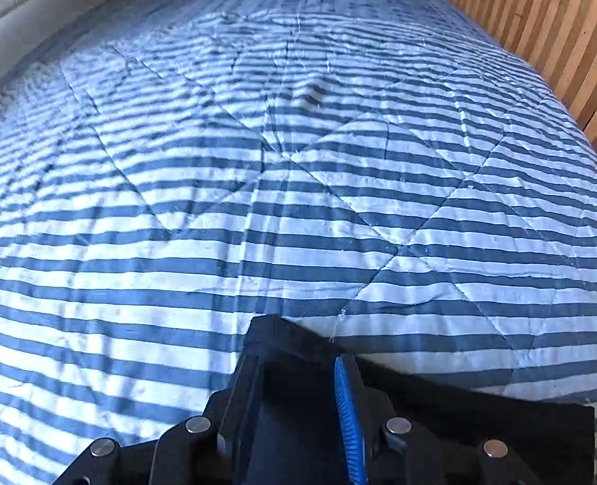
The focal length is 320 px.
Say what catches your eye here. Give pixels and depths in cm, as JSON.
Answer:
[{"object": "pants", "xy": [479, 420], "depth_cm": 13.2}, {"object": "striped bedspread", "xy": [244, 154], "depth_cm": 23.5}]

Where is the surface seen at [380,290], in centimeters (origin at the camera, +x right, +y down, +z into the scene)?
(4.7, 2.7, 17.8)

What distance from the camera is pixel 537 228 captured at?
7.97 inches

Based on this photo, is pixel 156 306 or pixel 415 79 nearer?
pixel 156 306

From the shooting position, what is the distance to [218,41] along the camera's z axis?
1.225 ft

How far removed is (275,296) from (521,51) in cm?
65.9

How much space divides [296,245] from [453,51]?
419 millimetres

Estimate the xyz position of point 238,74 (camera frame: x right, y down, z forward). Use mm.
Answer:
(-63, -182, 309)

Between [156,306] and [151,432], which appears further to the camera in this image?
[156,306]

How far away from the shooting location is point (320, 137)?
0.246 meters

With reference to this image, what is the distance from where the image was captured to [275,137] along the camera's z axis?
0.245 m

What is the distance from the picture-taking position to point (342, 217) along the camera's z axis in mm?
204

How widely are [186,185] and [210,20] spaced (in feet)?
1.386

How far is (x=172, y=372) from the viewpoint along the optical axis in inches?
6.01

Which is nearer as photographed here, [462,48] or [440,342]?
[440,342]

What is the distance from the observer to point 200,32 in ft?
1.335

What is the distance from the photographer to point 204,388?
0.488 feet

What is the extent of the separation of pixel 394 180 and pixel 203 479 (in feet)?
0.700
